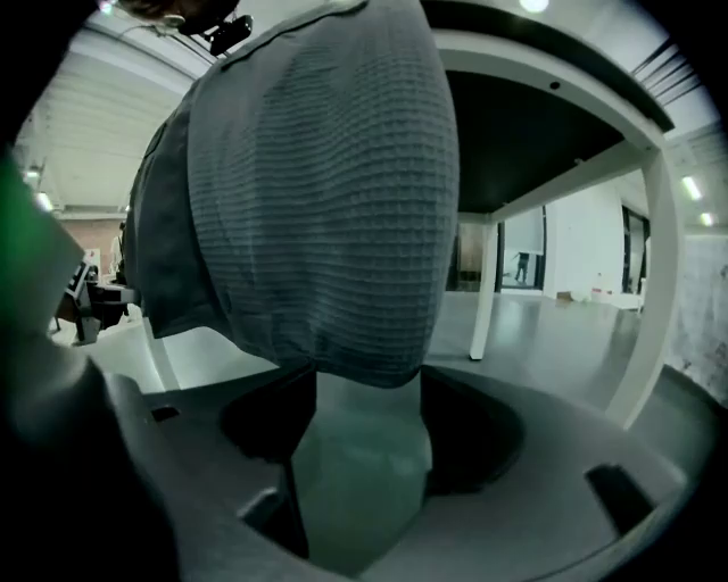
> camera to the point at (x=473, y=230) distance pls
236.8 centimetres.
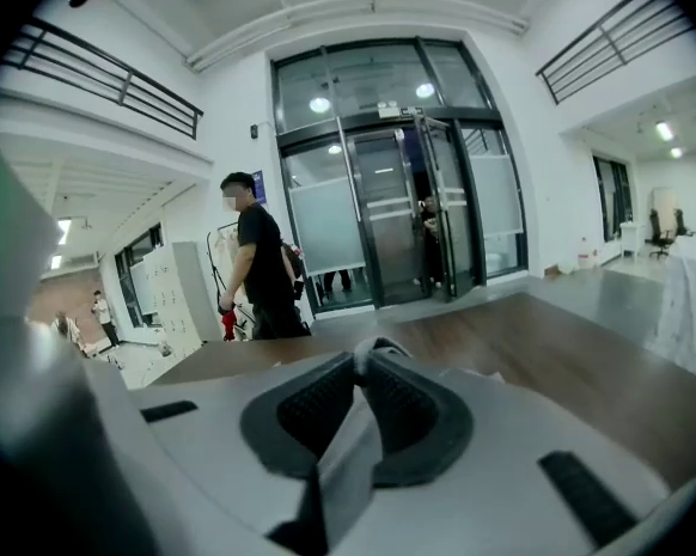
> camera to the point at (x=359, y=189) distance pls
217.9 centimetres.
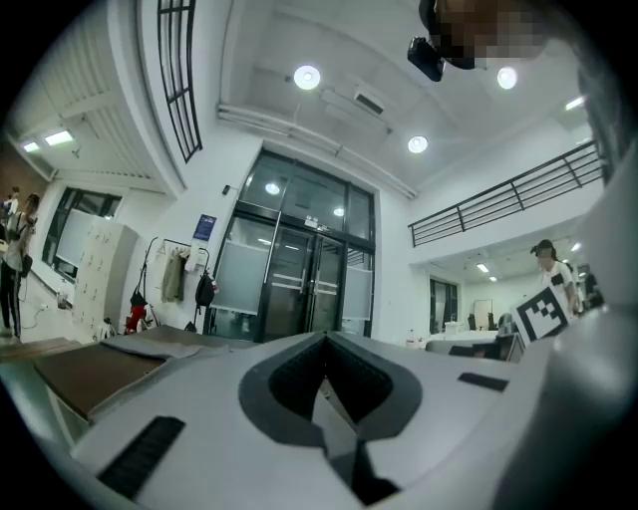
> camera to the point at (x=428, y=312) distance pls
393.7 centimetres.
